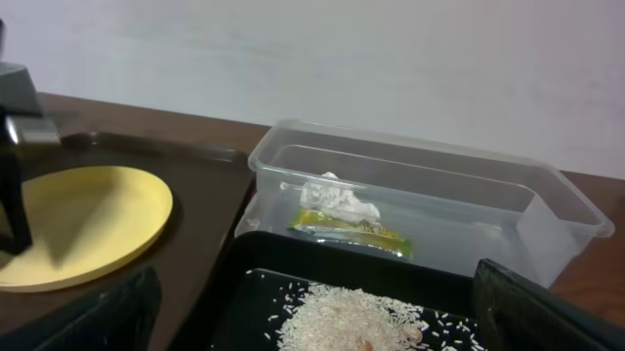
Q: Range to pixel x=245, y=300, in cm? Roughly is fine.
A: 28
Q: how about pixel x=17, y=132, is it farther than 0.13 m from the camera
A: yes
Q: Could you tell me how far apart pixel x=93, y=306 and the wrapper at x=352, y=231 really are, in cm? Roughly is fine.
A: 29
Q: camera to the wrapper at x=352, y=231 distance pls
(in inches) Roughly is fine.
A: 13
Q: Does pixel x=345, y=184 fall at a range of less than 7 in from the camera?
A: no
